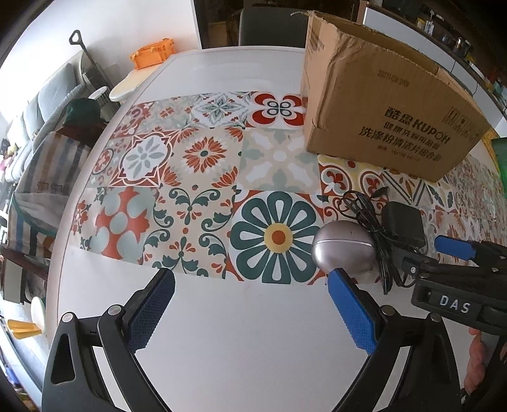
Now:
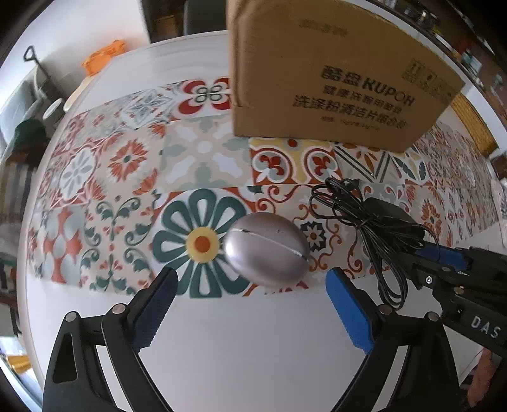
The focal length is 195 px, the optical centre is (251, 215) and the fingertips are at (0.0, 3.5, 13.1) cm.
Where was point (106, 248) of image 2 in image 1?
[179, 230]
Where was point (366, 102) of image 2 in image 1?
[413, 138]
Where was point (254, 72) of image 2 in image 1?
[337, 104]
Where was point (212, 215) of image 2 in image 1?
[288, 215]
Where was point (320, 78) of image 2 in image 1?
[383, 116]
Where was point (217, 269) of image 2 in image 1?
[289, 260]
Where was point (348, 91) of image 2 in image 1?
[401, 128]
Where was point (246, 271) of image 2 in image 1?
[324, 264]
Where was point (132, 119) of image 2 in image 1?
[206, 118]
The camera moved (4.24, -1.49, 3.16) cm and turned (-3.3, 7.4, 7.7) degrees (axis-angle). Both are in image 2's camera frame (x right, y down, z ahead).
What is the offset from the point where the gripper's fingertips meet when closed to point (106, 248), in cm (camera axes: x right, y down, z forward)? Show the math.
In image 1: (179, 230)
Lens distortion: too large to triangulate
Depth by eye ~ 14.4 cm
Right of the camera ~ -13.5 cm
Down from the camera ~ 3.1 cm
Offset = (right, down, depth) - fingertips = (-13.5, 3.1, 14.4) - (0.0, 3.5, 13.1) = (-13.5, -0.4, 1.3) cm
Between the fingers? no
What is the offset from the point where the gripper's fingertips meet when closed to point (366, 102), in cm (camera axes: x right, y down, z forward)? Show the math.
In image 1: (413, 138)
Lens distortion: too large to triangulate
Depth by eye ~ 13.1 cm
Right of the camera ~ 10.4 cm
Down from the camera ~ -10.1 cm
Offset = (right, down, depth) - fingertips = (10.4, -10.1, 13.1) - (0.0, 3.5, 13.1) = (10.4, -13.6, 0.0) cm
Between the fingers? no
